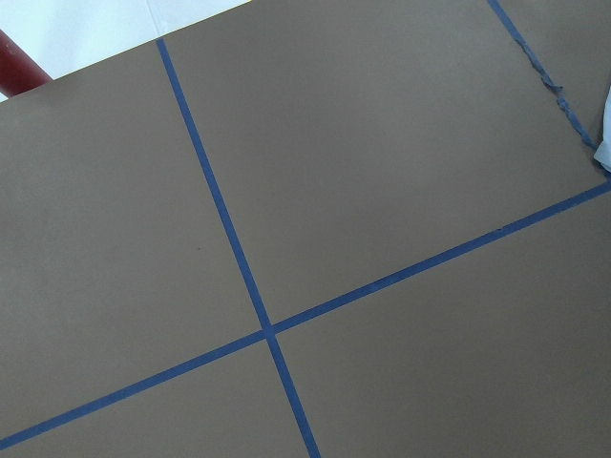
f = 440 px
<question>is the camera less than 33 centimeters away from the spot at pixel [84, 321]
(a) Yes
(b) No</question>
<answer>(b) No</answer>
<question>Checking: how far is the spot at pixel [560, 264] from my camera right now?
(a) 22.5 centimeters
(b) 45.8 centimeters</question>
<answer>(b) 45.8 centimeters</answer>
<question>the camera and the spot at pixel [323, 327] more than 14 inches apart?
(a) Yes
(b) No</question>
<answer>(a) Yes</answer>
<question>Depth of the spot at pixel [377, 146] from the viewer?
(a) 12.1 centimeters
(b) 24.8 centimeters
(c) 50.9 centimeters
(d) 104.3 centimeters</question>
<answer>(c) 50.9 centimeters</answer>
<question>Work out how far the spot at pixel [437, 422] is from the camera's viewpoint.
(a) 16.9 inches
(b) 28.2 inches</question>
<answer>(a) 16.9 inches</answer>
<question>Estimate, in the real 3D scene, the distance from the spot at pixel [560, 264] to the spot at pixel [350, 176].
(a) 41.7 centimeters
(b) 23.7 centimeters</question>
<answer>(b) 23.7 centimeters</answer>
